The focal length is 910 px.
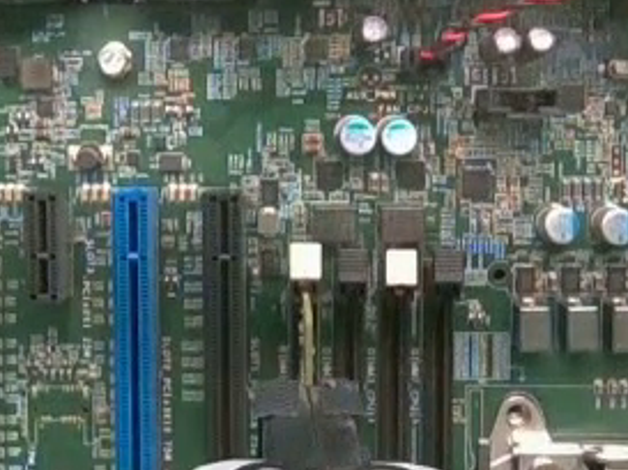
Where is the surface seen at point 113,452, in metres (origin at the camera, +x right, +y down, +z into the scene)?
(-0.048, 0.052, 0.222)

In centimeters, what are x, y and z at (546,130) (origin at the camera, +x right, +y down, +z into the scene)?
(5.4, -2.5, 21.3)

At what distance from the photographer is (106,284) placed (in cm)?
21.6

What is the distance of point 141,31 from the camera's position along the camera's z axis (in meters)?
0.207

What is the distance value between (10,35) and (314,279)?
3.60 inches

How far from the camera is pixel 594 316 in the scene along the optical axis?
0.699 feet

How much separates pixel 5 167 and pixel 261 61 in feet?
0.216

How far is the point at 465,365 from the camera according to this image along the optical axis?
220mm

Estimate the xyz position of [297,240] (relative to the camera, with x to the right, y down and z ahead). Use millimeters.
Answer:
(-4, 1, 215)

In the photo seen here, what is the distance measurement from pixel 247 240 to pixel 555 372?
7.8 centimetres

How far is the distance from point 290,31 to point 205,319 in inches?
2.76

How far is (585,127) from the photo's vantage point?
8.38 inches

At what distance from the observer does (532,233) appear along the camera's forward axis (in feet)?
0.710

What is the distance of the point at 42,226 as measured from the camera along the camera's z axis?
0.205 m

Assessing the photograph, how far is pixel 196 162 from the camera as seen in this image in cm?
21.2

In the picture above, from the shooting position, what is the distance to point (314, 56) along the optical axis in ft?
0.684

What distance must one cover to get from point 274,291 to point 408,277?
3.6cm
